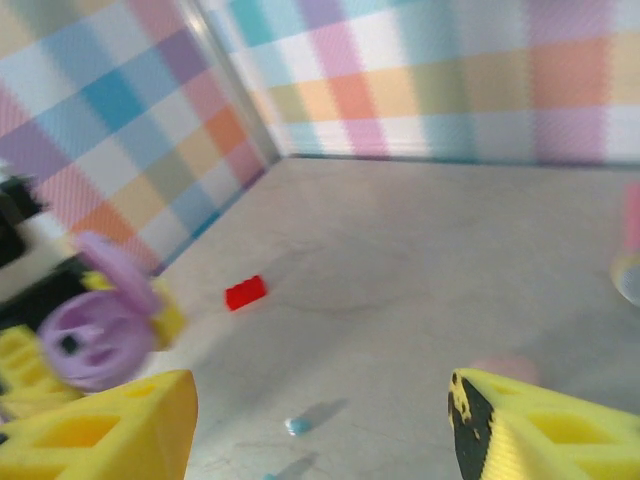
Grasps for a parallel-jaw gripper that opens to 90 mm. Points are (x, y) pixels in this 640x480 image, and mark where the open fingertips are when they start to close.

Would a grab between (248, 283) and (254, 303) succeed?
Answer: Yes

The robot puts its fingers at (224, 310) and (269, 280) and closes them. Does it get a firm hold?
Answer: Yes

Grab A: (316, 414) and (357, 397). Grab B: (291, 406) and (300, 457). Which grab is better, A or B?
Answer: B

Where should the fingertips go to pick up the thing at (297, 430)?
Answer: [[287, 444], [312, 415]]

